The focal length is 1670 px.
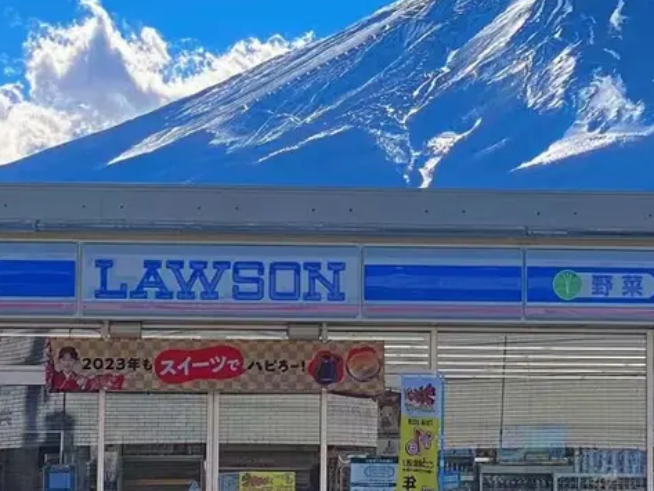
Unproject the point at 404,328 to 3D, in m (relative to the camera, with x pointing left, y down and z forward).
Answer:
(-0.60, 0.64, 12.97)

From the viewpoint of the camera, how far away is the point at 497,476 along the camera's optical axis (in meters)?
13.1

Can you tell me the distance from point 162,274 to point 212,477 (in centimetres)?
166

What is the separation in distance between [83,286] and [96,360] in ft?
2.35

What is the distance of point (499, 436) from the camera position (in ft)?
42.9

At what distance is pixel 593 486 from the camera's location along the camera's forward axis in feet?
42.7

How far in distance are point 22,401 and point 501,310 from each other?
3.69 m

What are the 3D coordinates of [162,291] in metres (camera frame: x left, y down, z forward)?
(1.19, 0.33, 12.45)

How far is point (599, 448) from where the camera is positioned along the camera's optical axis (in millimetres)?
12969

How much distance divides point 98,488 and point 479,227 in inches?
138

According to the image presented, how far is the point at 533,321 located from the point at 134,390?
3.08 m

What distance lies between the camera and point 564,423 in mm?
12974

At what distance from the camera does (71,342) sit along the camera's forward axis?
1295 centimetres

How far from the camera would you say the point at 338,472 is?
1300 centimetres

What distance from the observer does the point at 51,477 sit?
512 inches

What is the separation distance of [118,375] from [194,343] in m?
0.61

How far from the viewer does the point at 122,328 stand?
1305cm

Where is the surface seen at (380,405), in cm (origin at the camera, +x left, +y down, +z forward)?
(-42, 125, 1304)
